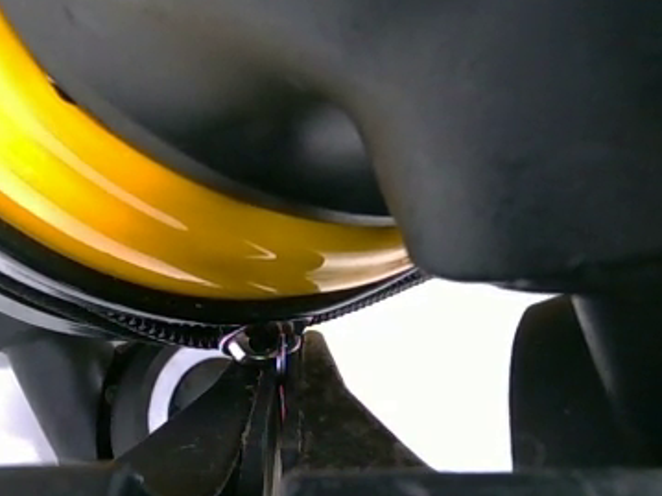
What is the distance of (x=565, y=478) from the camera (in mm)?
32

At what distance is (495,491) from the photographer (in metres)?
0.03

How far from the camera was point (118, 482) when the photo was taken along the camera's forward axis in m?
0.04

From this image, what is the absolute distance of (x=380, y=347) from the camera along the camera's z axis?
0.28 metres

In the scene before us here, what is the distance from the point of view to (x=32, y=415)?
206 millimetres

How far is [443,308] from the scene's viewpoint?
30.6 cm

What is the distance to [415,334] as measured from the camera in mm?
295

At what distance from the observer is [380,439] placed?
0.286 feet

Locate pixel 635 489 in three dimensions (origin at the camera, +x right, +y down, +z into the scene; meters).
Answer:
(0.014, 0.011, 0.032)

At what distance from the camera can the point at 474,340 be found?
1.025 feet
